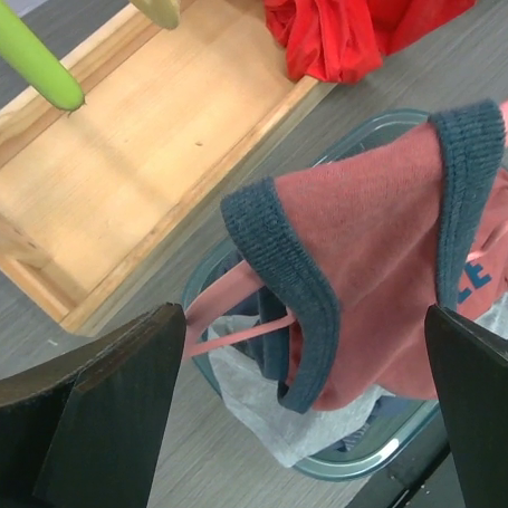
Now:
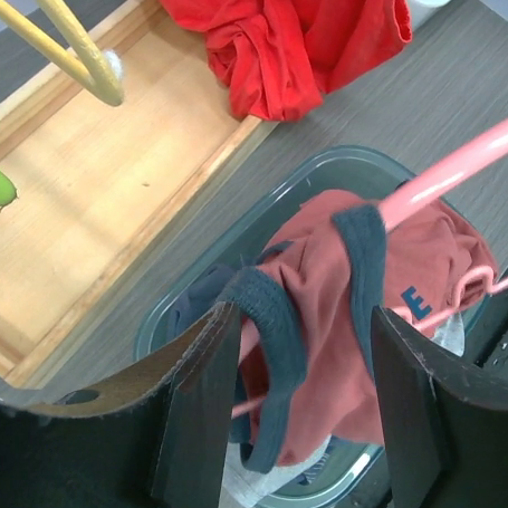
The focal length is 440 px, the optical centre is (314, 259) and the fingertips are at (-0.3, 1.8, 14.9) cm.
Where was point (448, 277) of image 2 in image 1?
out of view
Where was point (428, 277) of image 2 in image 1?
[489, 245]
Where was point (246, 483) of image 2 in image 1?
[286, 443]
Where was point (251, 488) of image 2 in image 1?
[291, 448]
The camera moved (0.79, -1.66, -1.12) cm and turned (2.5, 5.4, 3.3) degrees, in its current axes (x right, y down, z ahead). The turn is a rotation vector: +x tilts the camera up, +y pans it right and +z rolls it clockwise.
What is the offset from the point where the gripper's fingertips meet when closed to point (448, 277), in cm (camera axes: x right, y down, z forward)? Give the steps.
In image 1: out of view, so can't triangulate
Depth by eye ≈ 38.7 cm
Right of the camera = (x − centre x) × depth / focal length = (448 − 314) × 38.7 / 440 = 11.8 cm
Down from the camera = (y − centre y) × depth / focal length = (277 − 259) × 38.7 / 440 = 1.6 cm
Offset = (right, down, depth) − fingertips = (11.8, 1.6, 38.7) − (-0.3, 1.8, 14.9) = (12.1, -0.2, 23.8) cm
Would the fingertips close on that exact spot? no
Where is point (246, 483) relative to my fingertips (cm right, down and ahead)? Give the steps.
In image 1: (286, 443)
Lens distortion: small, but there's too little parallax to triangulate reliably
Depth by eye ≈ 34.1 cm
Right of the camera ≈ -5.4 cm
Down from the camera ≈ 17.6 cm
Offset = (right, down, depth) − fingertips = (-5.4, 17.6, 34.1) − (-0.3, 1.8, 14.9) = (-5.1, 15.8, 19.2) cm
Would the fingertips close on that exact spot? no
